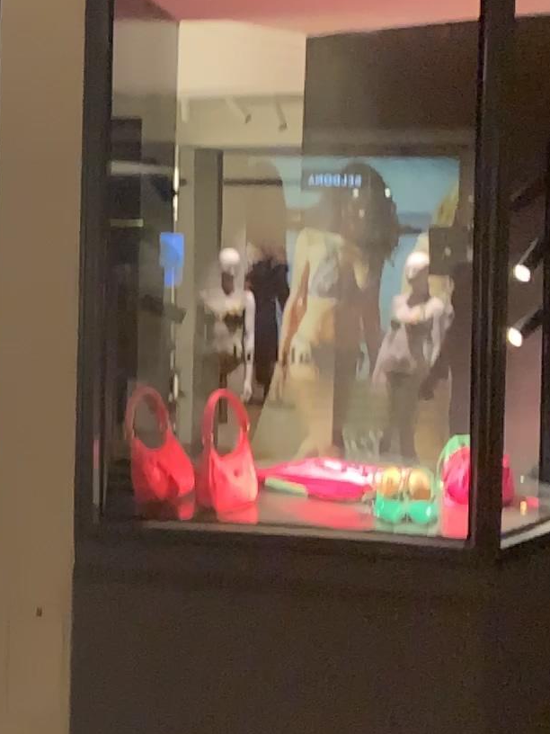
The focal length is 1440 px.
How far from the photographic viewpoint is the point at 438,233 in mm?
4320

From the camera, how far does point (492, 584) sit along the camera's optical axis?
3527 millimetres

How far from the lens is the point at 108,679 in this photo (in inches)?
142

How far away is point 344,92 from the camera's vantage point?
478 centimetres

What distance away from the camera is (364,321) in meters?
4.79

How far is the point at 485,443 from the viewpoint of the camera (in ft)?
11.3

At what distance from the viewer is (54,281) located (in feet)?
11.6

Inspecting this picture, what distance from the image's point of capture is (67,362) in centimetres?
354

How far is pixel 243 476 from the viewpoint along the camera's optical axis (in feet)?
12.4

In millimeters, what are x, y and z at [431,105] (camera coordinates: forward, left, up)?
(4502, -492, 818)

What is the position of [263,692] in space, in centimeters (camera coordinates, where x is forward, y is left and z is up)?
(353, 3, -77)
